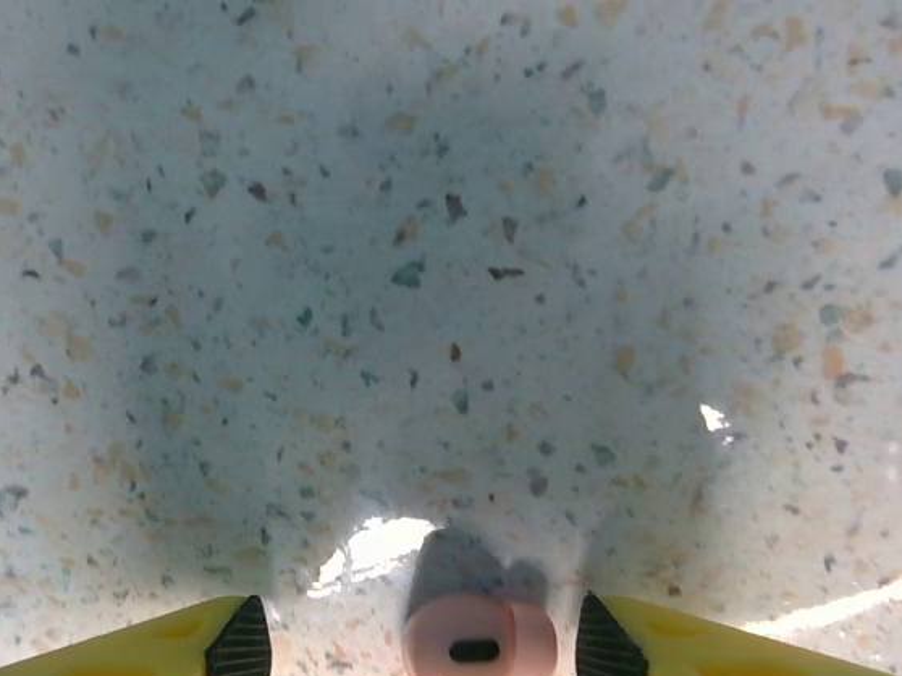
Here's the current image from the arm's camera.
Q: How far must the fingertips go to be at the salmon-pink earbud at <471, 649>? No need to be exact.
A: 0.01 metres
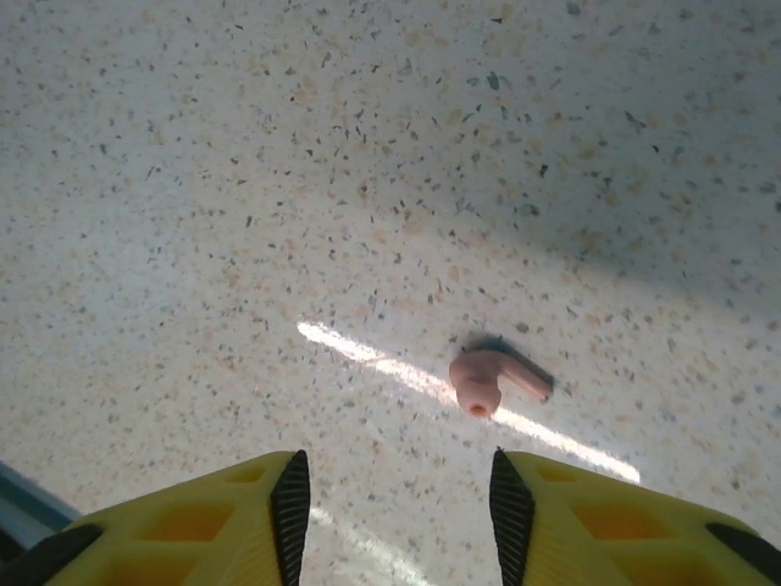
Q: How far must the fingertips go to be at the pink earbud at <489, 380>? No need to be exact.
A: 0.06 metres
